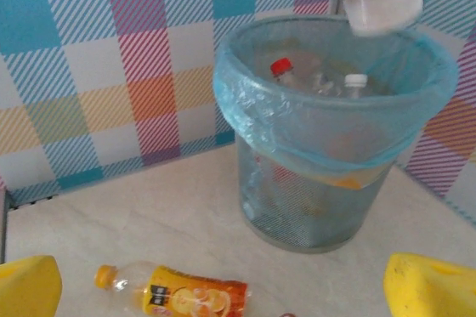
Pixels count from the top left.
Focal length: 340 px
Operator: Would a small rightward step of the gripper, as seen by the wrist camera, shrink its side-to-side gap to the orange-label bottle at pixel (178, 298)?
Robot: no
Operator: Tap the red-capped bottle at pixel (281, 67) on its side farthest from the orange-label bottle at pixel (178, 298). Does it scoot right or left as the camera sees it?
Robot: left
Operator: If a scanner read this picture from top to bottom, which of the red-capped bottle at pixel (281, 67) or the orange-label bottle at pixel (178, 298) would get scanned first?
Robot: the red-capped bottle
